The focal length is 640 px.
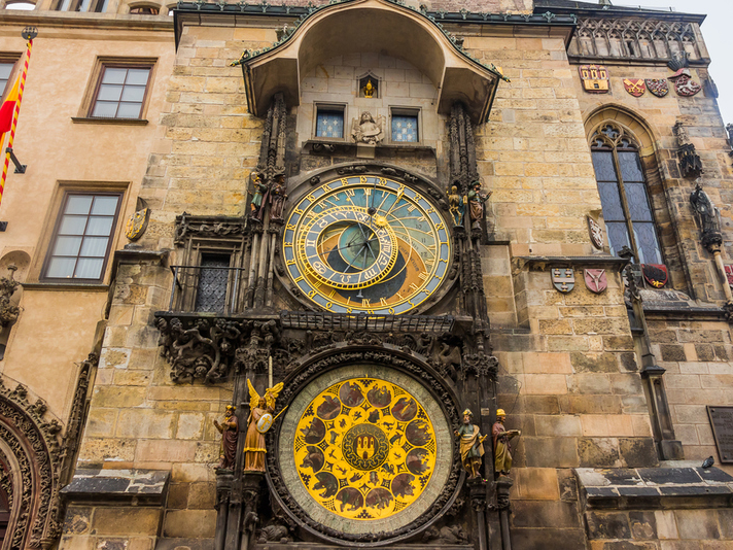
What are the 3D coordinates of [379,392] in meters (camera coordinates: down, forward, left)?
(1.41, 7.65, -0.15)

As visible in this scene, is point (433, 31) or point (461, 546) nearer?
point (461, 546)

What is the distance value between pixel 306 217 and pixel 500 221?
9.15ft

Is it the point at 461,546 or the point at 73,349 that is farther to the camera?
the point at 73,349

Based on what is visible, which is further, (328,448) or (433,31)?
(433,31)

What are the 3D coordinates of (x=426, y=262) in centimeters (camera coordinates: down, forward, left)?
(-17, 862, -81)

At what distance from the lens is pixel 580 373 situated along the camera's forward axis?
26.4 ft

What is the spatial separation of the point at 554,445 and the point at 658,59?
30.0ft

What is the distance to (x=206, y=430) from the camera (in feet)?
24.8

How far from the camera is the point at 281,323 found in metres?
7.70

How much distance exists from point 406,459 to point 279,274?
9.35 ft

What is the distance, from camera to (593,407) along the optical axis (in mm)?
7855

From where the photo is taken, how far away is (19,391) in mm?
9300

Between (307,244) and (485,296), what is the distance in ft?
8.15

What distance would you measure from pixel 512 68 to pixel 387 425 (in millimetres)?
6393

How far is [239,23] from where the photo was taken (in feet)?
35.0

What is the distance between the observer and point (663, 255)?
11.3 metres

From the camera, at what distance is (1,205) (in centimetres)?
1101

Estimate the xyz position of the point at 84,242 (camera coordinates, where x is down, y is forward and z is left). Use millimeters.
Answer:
(-551, 10899, 4784)

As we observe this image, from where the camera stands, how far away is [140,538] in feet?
22.5

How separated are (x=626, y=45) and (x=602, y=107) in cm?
175
